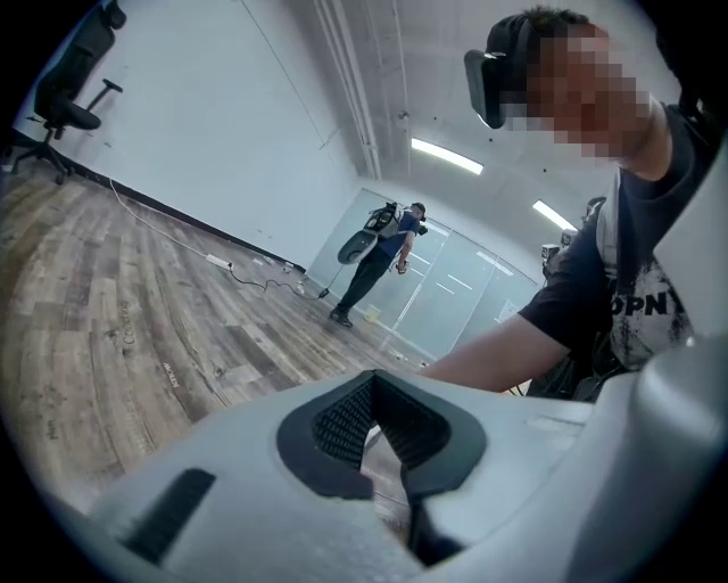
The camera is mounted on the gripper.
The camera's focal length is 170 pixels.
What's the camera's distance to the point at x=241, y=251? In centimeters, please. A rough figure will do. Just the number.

201

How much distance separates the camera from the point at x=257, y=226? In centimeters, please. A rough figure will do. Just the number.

232

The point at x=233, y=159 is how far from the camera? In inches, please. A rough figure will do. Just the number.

57

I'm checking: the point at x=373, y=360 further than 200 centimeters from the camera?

Nope.

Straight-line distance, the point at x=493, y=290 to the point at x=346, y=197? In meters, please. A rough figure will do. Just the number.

3.77

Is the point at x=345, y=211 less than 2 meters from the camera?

Nope.

